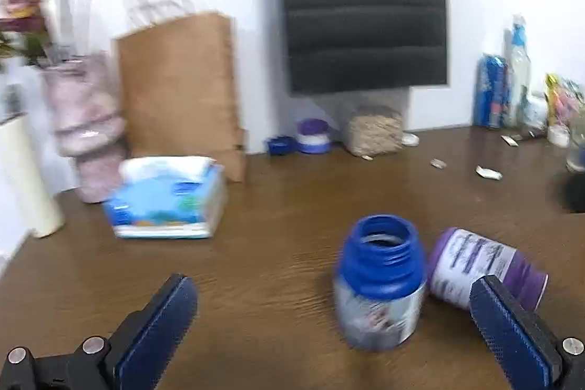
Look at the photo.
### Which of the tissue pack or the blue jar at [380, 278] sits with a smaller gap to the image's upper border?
the tissue pack

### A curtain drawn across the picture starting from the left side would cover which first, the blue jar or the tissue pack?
the tissue pack

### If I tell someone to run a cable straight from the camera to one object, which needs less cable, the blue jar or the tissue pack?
the blue jar

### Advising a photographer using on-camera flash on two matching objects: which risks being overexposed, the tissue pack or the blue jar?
the blue jar

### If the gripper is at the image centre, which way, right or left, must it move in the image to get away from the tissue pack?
right

